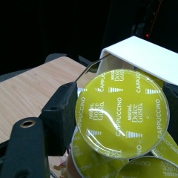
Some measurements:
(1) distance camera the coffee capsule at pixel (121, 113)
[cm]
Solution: 9 cm
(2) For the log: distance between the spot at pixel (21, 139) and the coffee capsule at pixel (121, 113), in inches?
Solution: 2 in
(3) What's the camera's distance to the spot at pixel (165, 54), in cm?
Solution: 17 cm
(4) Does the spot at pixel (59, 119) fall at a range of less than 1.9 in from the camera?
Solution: no
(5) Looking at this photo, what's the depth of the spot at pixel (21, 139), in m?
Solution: 0.06 m
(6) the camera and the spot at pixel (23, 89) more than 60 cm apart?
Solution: no
